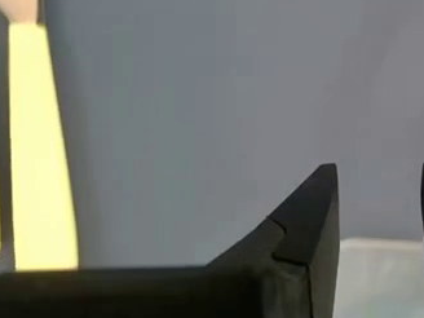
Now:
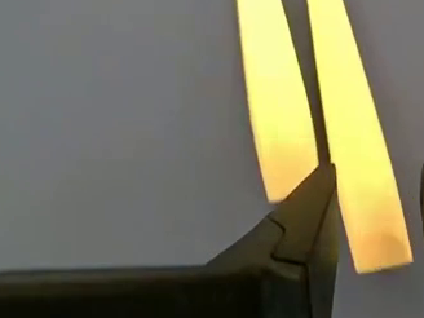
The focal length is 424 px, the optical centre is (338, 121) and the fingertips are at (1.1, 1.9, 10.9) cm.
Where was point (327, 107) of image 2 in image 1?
[17, 185]
